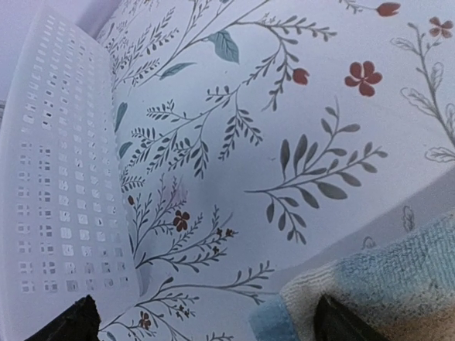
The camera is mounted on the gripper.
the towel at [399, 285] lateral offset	Right by 7.1 centimeters.
